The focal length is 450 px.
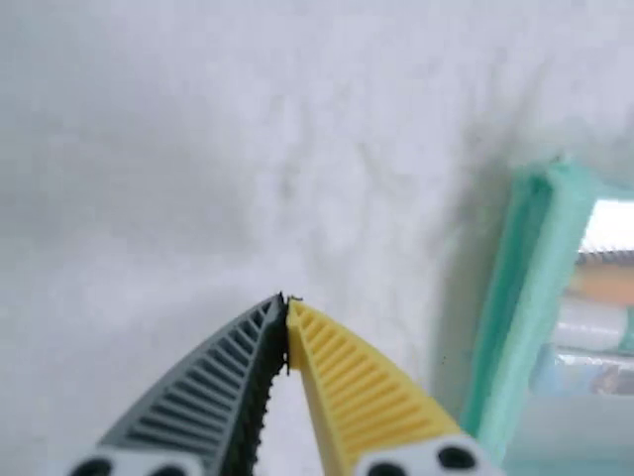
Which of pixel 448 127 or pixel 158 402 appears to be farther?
pixel 448 127

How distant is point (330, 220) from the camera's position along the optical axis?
5.68 inches

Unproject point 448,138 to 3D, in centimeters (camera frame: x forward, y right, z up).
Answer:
(13.4, 3.9, 3.0)

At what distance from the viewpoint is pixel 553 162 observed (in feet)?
0.447

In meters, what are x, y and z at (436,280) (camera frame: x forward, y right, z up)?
(0.152, 0.041, -0.014)

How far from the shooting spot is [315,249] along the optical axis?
0.148 m

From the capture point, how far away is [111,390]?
170 mm

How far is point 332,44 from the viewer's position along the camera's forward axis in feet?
0.408

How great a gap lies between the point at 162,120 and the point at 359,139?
0.192 feet

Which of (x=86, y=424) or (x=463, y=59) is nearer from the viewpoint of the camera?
(x=463, y=59)

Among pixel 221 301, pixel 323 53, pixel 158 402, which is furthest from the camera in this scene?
pixel 221 301

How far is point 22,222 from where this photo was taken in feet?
0.478

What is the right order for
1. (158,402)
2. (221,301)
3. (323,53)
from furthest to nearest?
(221,301) > (323,53) > (158,402)

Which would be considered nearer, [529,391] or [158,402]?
[158,402]

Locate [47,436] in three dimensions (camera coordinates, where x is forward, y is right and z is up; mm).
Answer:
(179, -108, -79)

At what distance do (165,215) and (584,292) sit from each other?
0.141 meters

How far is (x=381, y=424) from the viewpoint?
0.286 ft

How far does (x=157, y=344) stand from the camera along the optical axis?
16.2 centimetres

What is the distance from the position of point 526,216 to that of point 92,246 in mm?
141

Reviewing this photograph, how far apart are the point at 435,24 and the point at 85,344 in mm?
156

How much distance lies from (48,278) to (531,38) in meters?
0.168

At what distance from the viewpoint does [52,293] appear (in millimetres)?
155

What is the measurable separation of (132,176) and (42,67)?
3.8 cm
